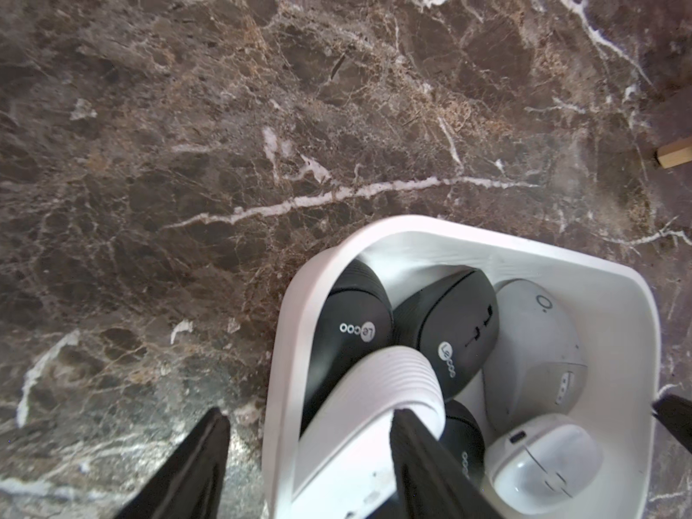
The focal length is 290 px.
- The white mouse at x=543, y=462 sideways from the fingers: how far? Report lengths in m. Round it. Positive means right.
= +0.13
- The grey mouse at x=534, y=372 sideways from the fingers: how far? Report lengths in m. Round it. Use signs: + is right.
= +0.14
- What's the forward offset of the grey mouse at x=534, y=372 from the fingertips along the tool axis? Report lengths in m. Round it.
= 0.07
- Along the gripper's pointing direction, how far is the fingertip plane from the white mouse at x=543, y=462? Report lengths in m. Round it.
= 0.03
- Which one, up or down in the camera frame, makes the tool point straight at the white mouse at x=543, y=462?
= down
